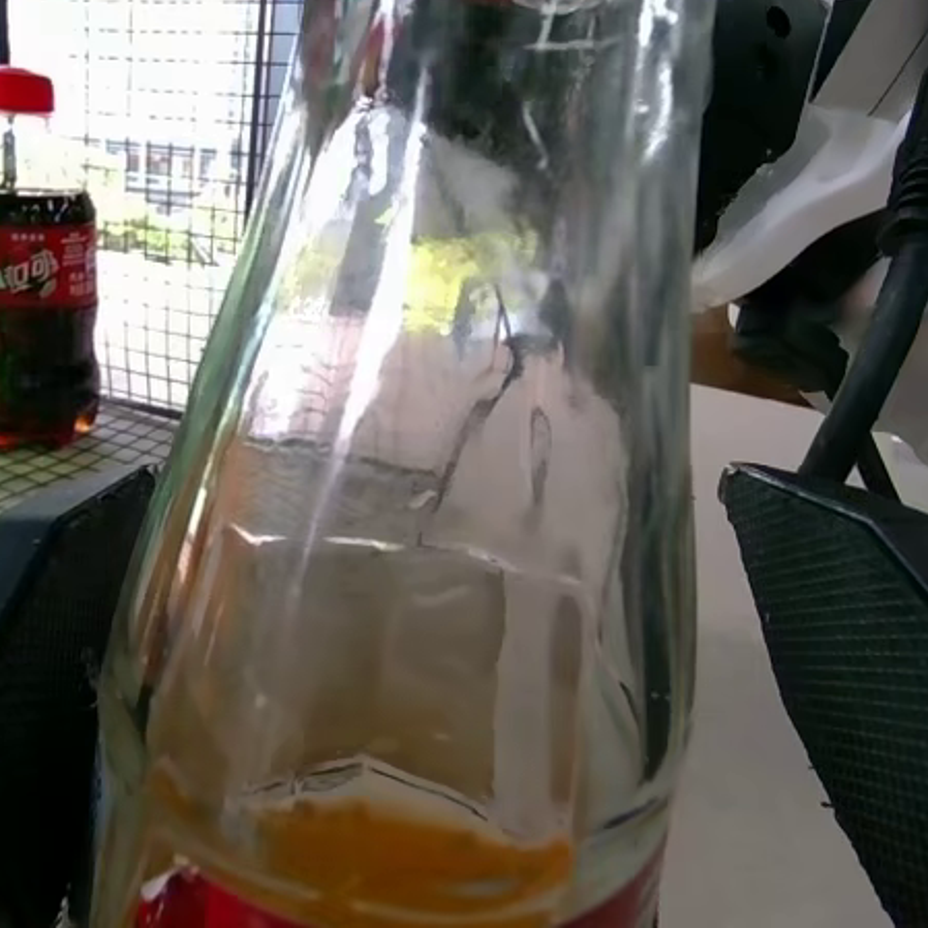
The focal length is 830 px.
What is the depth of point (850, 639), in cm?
7.3
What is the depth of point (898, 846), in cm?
6.5
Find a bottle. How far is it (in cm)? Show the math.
Location: (23, 205)
Endpoints: (21, 68), (34, 444)
Size in pixels = √((34 − 21)² + (444 − 68)²) = 376 px
True size ≈ 15.4 cm
Depth = focal length × true size ÷ size in pixels = 830 × 15.4 ÷ 376 = 34.0 cm
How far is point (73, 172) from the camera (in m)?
0.35
